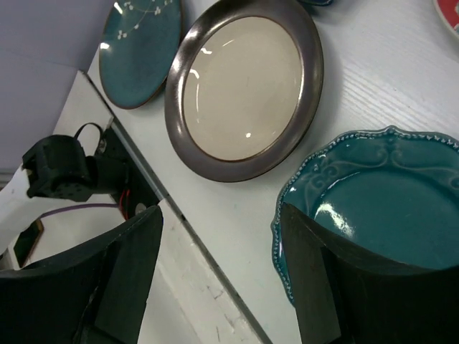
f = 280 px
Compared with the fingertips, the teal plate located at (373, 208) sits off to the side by 13.4 centimetres to the right.
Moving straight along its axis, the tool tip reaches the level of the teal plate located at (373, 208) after 5.8 centimetres.
